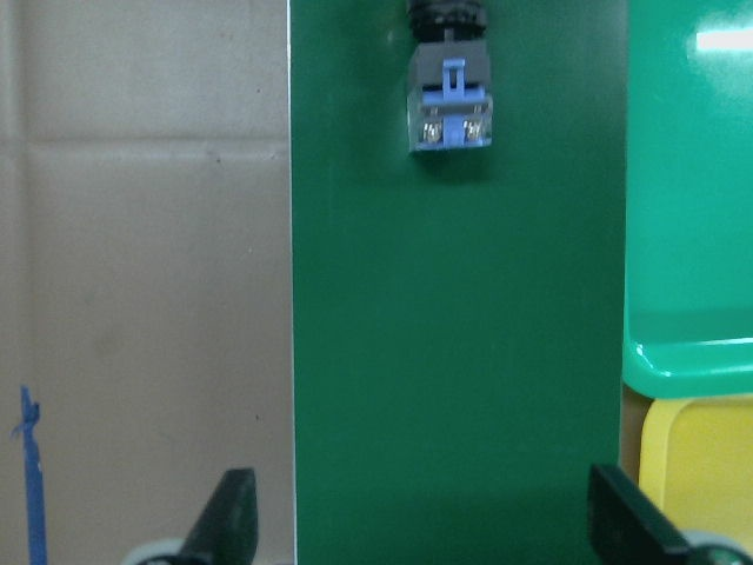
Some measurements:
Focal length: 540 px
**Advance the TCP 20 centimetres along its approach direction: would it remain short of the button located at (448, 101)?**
No

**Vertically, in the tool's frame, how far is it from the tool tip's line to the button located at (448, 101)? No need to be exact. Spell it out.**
Thirteen centimetres up

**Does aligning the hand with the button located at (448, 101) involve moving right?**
Yes

